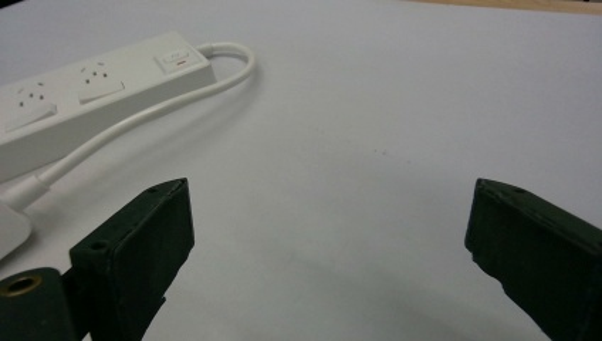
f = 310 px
what's the gap in depth from pixel [117, 219] to the strip at [85, 91] -> 6 in
Give me the depth of pixel [56, 57]. -> 13 in
Where along the depth axis is pixel [447, 100], counting from the camera? -> 8 in
How far away does pixel [115, 40] sit from the point where this was shot? -> 13 in
Can you tell how far pixel [273, 279] is from the camera? -> 5 in
Could you estimate how far pixel [269, 172] is from the camera? -> 7 in
How far would I have to move to get from pixel [560, 276] to the strip at [85, 91] in a straight line? -> 10 in
